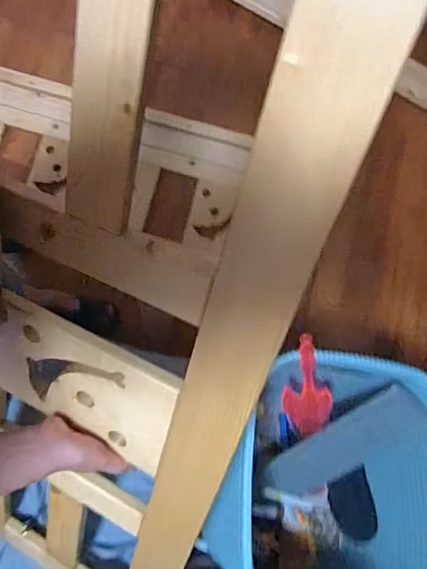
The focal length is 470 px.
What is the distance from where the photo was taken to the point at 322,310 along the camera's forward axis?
1.44 meters

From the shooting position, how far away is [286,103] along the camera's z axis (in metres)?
0.29

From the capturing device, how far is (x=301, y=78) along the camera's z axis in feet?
0.91

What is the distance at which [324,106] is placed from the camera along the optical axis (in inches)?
11.18

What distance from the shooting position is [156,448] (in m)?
0.54

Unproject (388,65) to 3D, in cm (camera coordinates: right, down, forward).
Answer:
(9.8, -12.8, 26.1)

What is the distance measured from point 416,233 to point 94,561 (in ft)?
3.80

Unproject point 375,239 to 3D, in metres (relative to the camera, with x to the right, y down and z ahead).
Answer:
(0.477, -0.160, 1.451)

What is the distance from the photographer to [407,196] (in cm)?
142.4

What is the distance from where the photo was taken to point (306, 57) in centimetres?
27.0

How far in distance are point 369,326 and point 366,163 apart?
499 mm

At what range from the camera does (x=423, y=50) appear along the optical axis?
129.2cm

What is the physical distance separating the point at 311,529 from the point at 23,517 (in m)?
0.56

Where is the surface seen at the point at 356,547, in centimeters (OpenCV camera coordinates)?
(25.7, 47.4, 97.5)

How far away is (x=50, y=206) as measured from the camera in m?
0.42

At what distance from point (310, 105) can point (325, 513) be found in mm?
948

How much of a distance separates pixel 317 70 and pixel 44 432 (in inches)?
18.04
